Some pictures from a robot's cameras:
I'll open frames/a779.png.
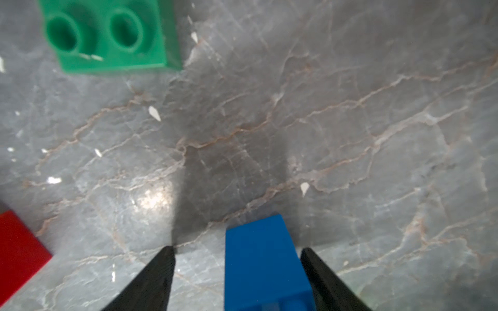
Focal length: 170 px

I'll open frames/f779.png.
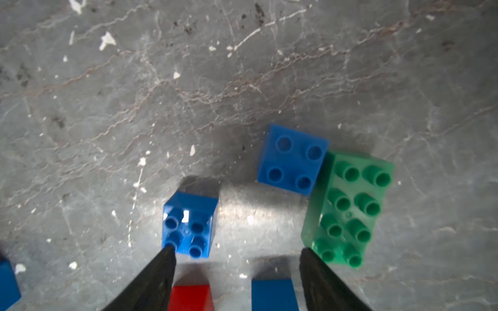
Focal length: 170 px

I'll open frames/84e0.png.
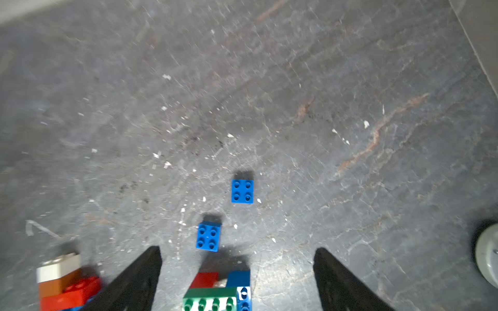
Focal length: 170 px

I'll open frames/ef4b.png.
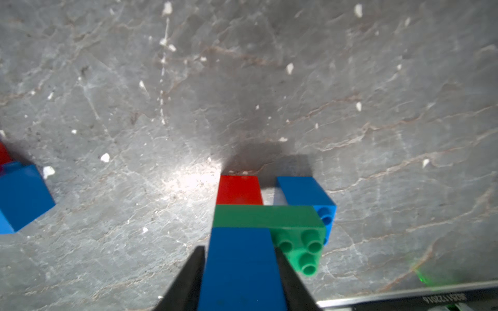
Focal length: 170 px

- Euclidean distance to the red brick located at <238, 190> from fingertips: 42 millimeters.
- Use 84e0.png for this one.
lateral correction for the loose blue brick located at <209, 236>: Left.
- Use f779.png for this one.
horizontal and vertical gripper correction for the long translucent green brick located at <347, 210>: 62 millimeters to the right, then 16 millimeters up.
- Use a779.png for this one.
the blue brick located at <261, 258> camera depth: 75 millimeters.
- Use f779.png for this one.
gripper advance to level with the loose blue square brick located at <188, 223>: 17 millimeters.
